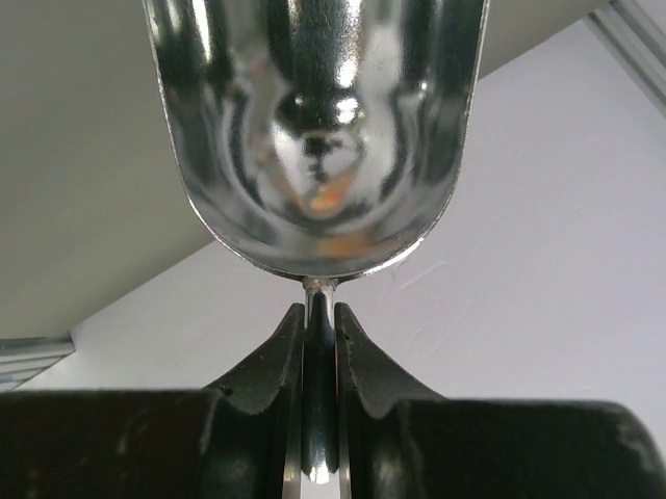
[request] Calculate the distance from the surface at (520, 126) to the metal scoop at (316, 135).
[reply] ~403 millimeters
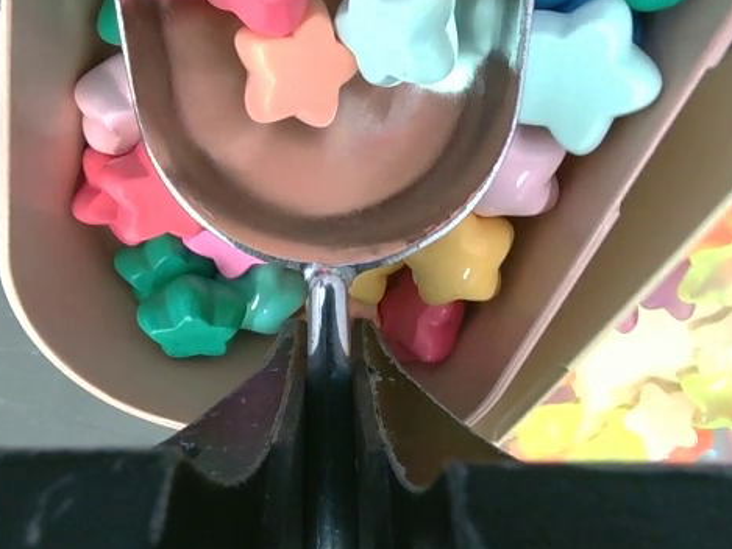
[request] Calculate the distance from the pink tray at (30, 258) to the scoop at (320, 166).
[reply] ~59 millimeters
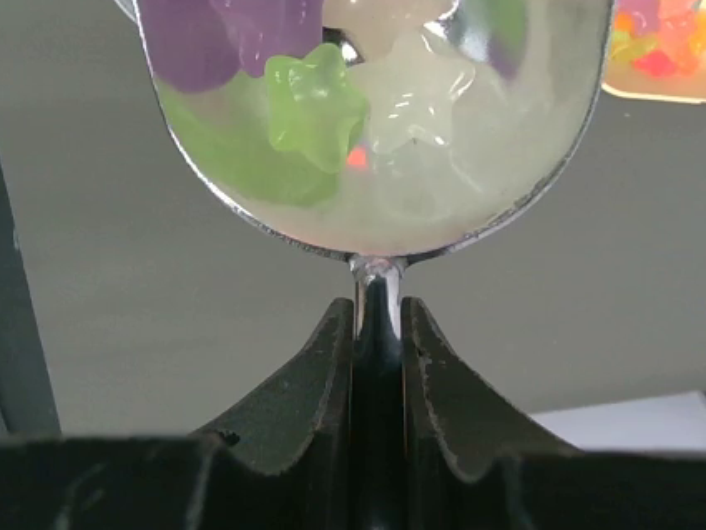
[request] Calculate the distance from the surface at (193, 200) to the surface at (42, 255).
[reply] ~85 millimeters
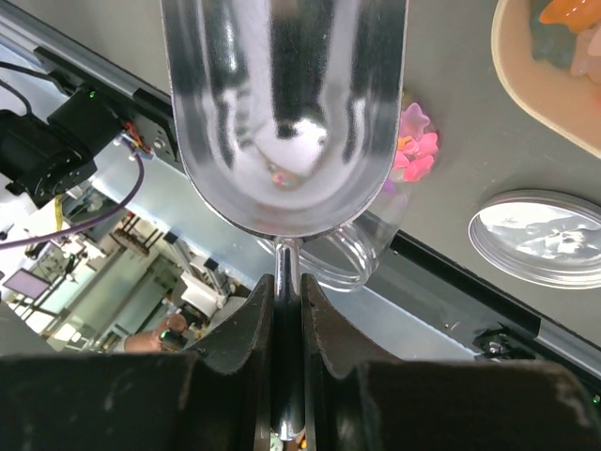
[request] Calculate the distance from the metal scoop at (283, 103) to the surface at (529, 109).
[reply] ~92 millimeters
